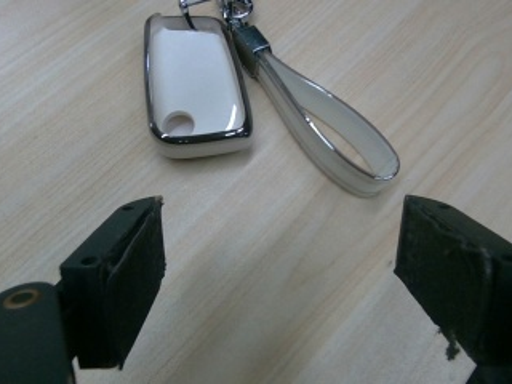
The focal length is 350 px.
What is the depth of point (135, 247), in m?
0.078
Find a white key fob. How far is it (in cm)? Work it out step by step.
Position in the image: (196, 96)
Edges: (146, 88), (242, 79)
Apparent size = sqrt((242 - 146)^2 + (88 - 79)^2) = 96 px
Real size ≈ 3.9 cm
Depth = focal length * real size / apparent size = 350 * 3.9 / 96 = 14.2 cm
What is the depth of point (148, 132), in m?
0.148
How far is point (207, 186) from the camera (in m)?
0.140
